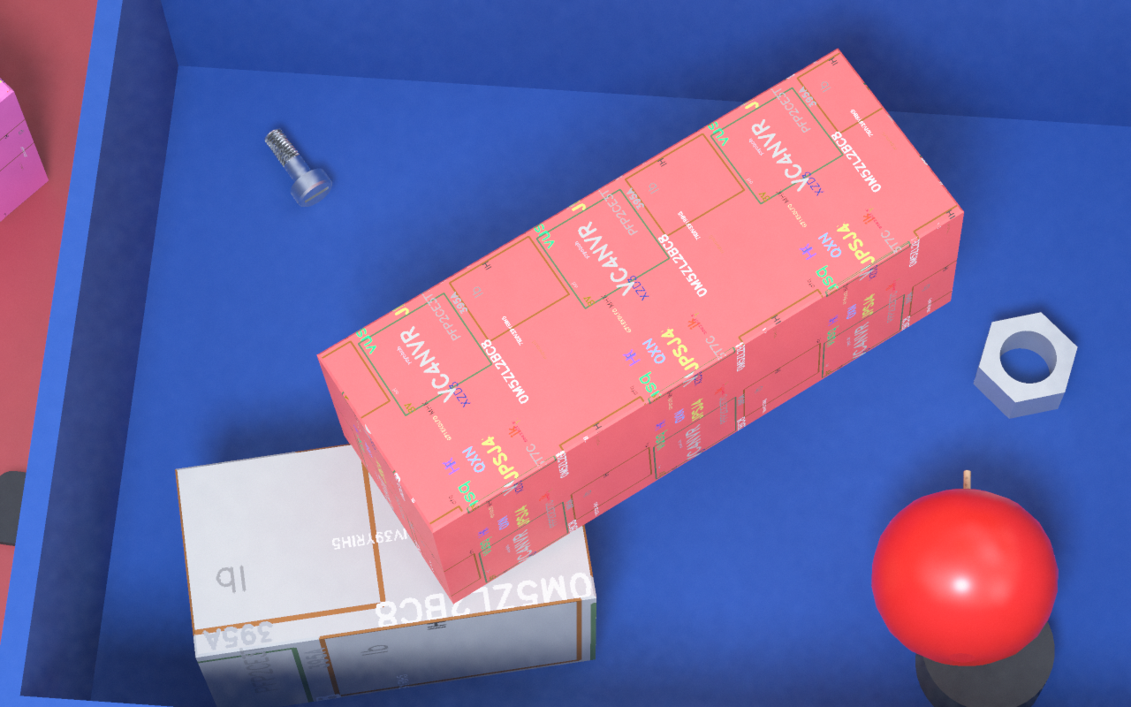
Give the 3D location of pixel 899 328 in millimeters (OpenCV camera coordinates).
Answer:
(114, -9, 1005)

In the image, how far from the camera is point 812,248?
945 millimetres

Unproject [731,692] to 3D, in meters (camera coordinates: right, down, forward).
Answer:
(0.058, 0.120, 1.045)

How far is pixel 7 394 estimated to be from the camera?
1092 mm

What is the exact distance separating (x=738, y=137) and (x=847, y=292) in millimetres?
63

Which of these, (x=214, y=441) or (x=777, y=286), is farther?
(x=214, y=441)

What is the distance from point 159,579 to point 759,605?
21.5 cm

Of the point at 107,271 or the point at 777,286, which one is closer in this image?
the point at 777,286

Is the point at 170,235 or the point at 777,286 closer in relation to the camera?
the point at 777,286

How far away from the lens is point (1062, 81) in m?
1.098

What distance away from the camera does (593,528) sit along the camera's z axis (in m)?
1.068

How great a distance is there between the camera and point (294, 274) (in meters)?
1.106

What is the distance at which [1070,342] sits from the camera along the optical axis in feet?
3.529

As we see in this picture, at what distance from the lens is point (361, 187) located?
1119 millimetres

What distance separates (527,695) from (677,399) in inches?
6.16

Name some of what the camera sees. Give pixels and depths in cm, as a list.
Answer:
- nut (1037, 341): 108.4 cm
- bolt (299, 171): 110.9 cm

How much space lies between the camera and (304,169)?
1110 millimetres

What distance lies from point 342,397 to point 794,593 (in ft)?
0.676
